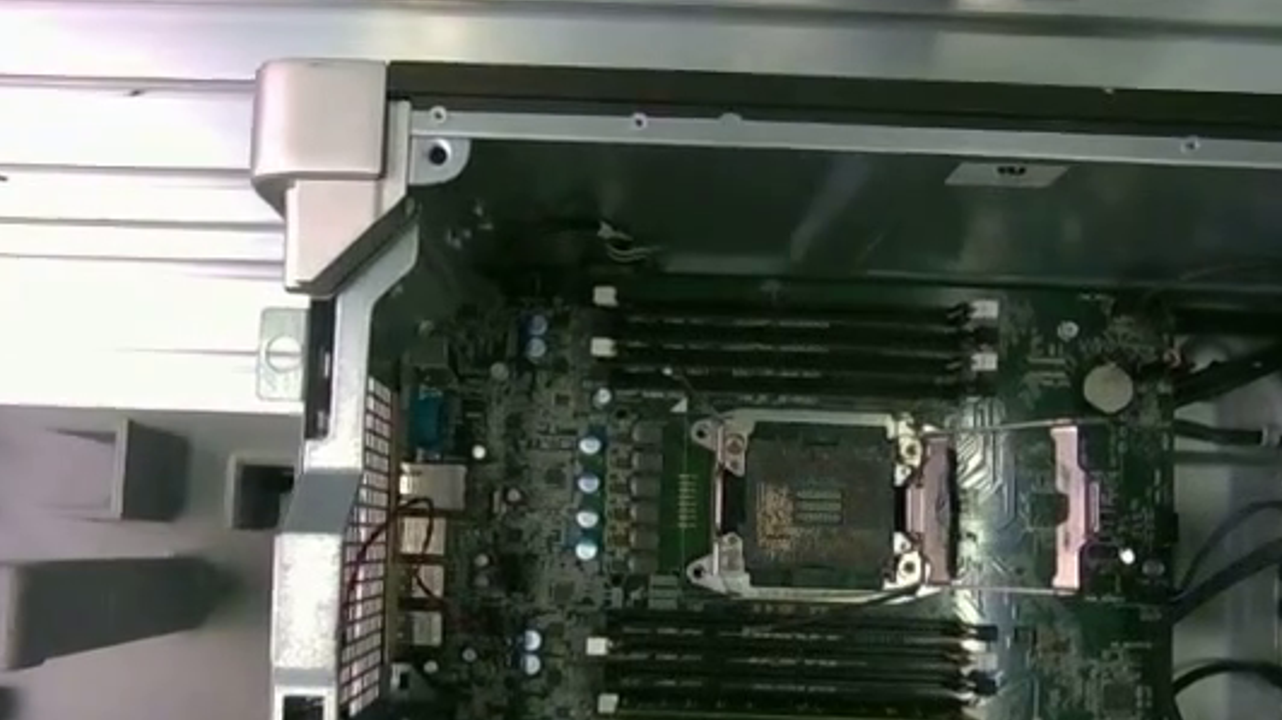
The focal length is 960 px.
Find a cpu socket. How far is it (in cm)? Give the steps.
Position in the image: (830, 504)
Opposite edges: (715, 504), (956, 508)
Apparent size = √((956 - 715)² + (508 - 504)²) = 241 px
True size ≈ 9.6 cm
Distance = focal length × true size / apparent size = 960 × 9.6 / 241 = 38.2 cm
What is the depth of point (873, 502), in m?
0.38
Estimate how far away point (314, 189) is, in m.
0.24
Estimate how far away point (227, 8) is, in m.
0.41
